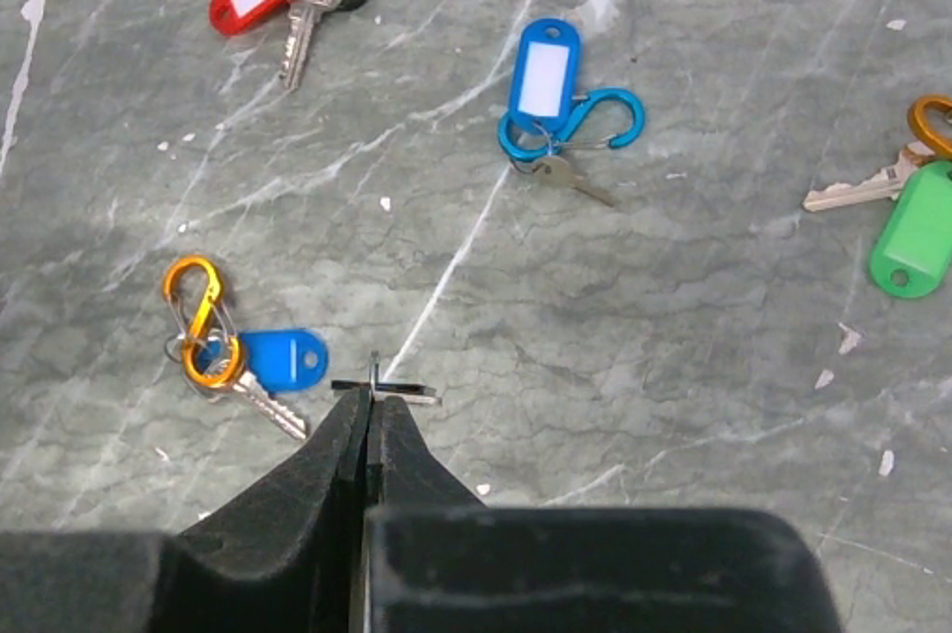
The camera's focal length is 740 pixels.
1. Someone meant to say 'the right one' of the green tag at (919, 242) and the blue tag at (548, 53), as the camera sees them, but said 'the left one' by mistake. Which did they intend, the blue tag at (548, 53) or the green tag at (919, 242)?
the green tag
2. Starting your eye at the green tag at (919, 242) in the image and moving it to the blue clip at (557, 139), does your gaze move right or left?
left
3. If paint floods the photo upward from the bottom, does the green tag at (919, 242) stay clear of it longer than the blue tag at (548, 53)?
no
